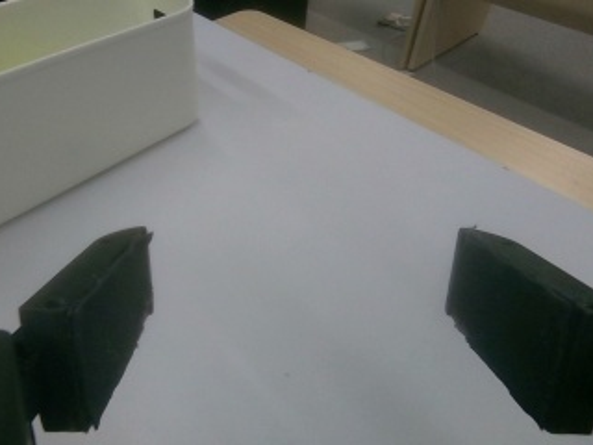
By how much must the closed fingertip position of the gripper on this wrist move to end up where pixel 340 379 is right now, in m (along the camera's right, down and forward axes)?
(0.022, 0.073, 0.093)

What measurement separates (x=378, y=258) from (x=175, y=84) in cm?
19.0

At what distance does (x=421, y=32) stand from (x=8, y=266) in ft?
5.527

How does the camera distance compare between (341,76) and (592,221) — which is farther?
(341,76)

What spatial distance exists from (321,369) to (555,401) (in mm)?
146

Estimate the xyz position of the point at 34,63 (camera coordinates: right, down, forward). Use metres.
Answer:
(-0.145, -0.088, 0.210)

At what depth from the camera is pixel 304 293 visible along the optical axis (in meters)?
0.236

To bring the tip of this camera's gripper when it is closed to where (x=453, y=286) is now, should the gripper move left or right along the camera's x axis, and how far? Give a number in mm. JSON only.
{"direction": "right", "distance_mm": 37}

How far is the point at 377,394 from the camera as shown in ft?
0.664

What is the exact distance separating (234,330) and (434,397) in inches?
4.17

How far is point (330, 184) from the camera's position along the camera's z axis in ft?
0.967

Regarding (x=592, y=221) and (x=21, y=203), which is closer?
(x=21, y=203)

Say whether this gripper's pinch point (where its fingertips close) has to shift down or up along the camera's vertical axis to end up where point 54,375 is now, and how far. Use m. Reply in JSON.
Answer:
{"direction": "down", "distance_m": 0.017}

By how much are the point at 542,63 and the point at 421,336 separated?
78.20 inches

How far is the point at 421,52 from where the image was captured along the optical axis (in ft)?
5.489

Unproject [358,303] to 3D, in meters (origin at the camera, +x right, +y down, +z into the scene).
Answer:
(0.035, 0.046, 0.234)

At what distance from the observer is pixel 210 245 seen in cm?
25.3

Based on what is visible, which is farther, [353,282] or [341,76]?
[341,76]

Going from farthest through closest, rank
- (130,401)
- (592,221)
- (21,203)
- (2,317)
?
(592,221) > (21,203) > (2,317) > (130,401)

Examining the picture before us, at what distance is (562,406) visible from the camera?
0.073 m

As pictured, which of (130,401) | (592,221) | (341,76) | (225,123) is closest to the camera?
(130,401)

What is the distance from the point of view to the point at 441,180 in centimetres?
30.4

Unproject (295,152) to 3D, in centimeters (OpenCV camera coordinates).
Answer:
(-0.1, -5.4, 31.5)

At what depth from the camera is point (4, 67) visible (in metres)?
0.275

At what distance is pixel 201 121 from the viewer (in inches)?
13.17

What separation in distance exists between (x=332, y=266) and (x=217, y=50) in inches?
11.08

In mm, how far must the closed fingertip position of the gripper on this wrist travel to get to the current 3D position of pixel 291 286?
129
